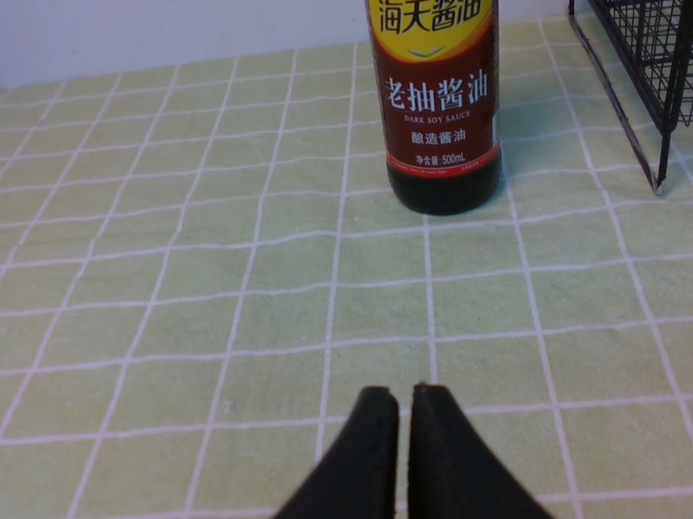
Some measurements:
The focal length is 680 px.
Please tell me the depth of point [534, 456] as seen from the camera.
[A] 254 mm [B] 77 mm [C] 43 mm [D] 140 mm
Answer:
[A] 254 mm
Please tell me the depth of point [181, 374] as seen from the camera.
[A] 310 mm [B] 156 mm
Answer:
[A] 310 mm
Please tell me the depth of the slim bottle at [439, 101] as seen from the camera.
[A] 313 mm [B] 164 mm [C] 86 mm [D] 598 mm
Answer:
[A] 313 mm
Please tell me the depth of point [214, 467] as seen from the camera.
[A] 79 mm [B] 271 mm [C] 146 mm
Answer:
[B] 271 mm
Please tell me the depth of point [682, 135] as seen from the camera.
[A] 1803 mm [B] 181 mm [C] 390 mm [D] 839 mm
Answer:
[C] 390 mm
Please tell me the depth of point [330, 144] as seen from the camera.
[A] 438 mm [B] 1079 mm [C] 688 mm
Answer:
[A] 438 mm
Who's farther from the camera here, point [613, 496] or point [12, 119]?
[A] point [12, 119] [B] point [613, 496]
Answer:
[A] point [12, 119]
